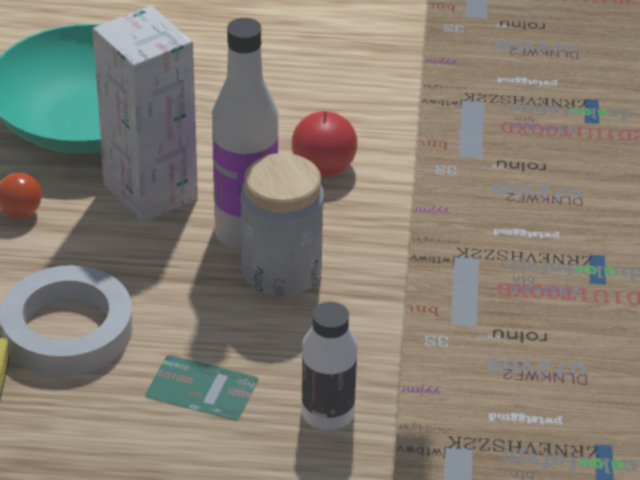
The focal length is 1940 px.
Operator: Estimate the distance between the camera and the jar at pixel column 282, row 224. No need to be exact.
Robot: 1.7 metres
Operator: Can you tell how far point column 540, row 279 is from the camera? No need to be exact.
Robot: 2.9 metres
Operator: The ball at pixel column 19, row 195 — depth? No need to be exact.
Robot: 1.8 metres
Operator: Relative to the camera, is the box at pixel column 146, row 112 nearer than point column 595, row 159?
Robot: Yes
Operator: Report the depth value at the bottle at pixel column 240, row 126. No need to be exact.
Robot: 1.7 metres
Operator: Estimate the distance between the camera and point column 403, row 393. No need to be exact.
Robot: 2.7 metres
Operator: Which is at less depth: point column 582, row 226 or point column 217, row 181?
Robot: Point column 217, row 181
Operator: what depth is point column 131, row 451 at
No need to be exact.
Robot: 1.6 metres
